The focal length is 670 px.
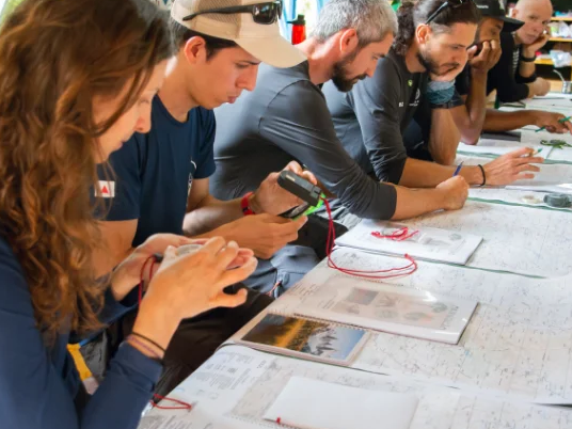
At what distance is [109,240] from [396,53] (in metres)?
1.44

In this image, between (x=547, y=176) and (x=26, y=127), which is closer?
(x=26, y=127)

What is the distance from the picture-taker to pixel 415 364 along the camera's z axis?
1.12 metres

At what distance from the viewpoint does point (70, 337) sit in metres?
1.10

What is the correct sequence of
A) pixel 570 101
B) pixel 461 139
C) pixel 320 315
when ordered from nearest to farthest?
pixel 320 315 → pixel 461 139 → pixel 570 101

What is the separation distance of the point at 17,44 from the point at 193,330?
3.10 ft

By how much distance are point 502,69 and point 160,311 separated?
11.6 ft

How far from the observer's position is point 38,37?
755 millimetres

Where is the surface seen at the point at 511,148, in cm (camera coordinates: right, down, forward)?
(97, -28, 289)

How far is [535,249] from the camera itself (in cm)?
167

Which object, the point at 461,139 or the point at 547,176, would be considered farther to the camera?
the point at 461,139

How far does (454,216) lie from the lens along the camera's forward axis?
196 cm

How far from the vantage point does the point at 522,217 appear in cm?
194

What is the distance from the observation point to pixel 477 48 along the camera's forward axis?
3.27 m

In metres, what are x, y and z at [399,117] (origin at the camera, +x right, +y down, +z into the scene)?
(0.42, -0.35, 2.46)

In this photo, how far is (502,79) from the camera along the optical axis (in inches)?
157

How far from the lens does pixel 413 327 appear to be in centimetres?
123

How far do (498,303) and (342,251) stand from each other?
42 cm

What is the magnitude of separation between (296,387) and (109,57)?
563 mm

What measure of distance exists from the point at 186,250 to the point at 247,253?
0.10 meters

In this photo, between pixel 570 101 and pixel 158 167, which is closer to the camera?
pixel 158 167

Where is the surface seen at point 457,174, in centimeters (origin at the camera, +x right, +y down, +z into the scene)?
(57, -13, 224)

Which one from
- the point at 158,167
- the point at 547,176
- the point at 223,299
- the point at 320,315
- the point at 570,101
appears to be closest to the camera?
the point at 223,299
